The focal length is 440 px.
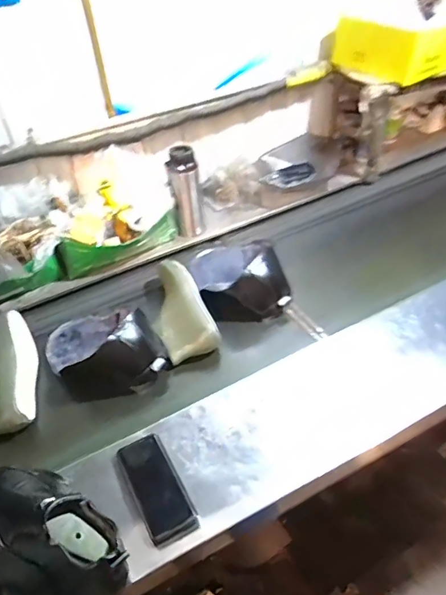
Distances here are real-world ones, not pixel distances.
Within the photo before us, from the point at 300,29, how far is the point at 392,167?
0.452m

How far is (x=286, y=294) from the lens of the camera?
102.7 cm

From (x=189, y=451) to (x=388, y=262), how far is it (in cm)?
99.8

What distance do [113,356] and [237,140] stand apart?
2.706ft

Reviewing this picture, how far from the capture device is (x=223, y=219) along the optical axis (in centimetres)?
134.0

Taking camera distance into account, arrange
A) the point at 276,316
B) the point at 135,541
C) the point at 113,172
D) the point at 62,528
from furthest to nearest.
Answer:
1. the point at 113,172
2. the point at 276,316
3. the point at 135,541
4. the point at 62,528

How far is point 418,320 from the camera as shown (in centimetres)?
95.2

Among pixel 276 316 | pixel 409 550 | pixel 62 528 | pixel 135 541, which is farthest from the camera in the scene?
pixel 409 550

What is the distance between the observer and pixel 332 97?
1317mm

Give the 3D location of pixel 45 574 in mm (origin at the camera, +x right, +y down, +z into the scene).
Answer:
(-229, 357, 528)

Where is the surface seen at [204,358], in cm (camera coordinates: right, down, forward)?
(-4.2, 13.6, 96.6)

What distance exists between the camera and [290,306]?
103.1 cm

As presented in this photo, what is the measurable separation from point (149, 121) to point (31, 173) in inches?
12.92

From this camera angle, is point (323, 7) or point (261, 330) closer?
point (261, 330)

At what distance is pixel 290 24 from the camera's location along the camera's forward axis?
128.5 cm

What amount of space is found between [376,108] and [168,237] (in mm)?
602

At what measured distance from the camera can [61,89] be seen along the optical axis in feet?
3.398

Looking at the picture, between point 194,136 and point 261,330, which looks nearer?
point 261,330

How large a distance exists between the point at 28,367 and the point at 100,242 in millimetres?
365

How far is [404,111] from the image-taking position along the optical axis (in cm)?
135.1

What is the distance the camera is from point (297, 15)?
1.276 m

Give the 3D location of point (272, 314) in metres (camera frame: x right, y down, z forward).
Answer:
(0.109, 0.042, 1.019)
